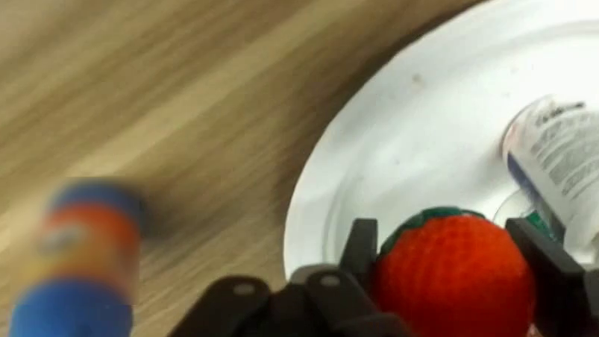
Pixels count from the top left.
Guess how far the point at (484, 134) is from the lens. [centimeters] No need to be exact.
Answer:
around 22 centimetres
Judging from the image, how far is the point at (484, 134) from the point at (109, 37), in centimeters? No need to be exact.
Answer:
around 15 centimetres
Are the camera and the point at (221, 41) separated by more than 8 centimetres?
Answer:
yes
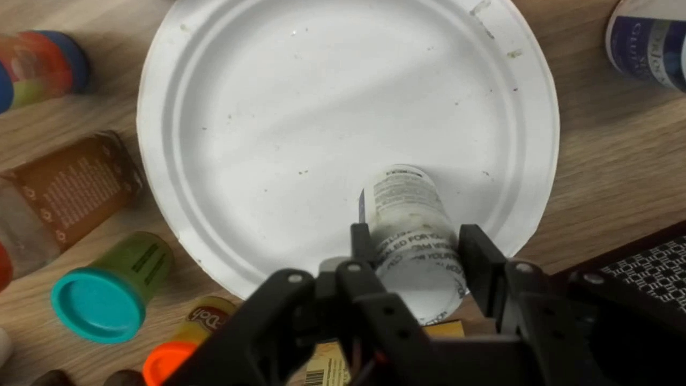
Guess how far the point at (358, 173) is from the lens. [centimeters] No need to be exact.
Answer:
around 23 centimetres
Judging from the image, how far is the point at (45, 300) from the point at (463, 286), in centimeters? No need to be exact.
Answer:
around 31 centimetres
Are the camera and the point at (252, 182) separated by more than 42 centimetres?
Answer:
no
